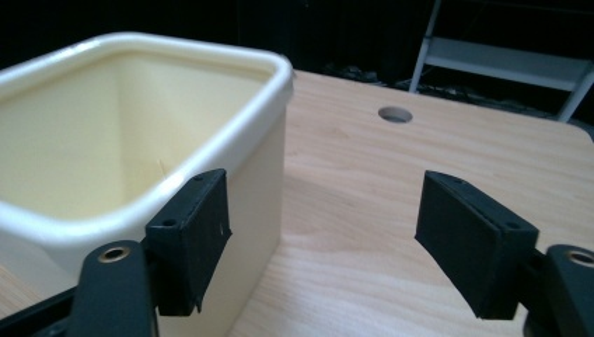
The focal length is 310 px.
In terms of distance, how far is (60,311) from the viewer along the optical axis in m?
0.057

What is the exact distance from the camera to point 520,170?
13.79 inches

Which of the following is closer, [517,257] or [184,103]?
[517,257]

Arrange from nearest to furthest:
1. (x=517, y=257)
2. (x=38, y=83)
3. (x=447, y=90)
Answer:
1. (x=517, y=257)
2. (x=38, y=83)
3. (x=447, y=90)

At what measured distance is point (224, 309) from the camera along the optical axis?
191mm

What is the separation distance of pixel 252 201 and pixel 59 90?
154 mm

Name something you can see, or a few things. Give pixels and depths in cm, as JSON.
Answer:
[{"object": "bin", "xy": [126, 132], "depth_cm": 25.6}]

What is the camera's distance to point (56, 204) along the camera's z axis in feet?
0.721

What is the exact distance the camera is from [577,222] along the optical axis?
291 mm

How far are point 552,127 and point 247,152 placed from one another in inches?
18.59

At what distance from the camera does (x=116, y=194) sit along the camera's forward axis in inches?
10.28

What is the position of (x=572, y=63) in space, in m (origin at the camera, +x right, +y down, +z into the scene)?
(1.301, -0.492, 1.428)

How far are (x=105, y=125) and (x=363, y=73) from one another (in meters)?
2.058

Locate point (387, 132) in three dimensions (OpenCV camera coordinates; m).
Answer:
(0.122, -0.048, 0.410)

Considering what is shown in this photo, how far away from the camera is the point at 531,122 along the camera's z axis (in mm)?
435

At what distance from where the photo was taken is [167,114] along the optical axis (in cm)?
25.7

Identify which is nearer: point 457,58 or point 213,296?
point 213,296

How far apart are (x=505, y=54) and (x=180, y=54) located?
1.817 m
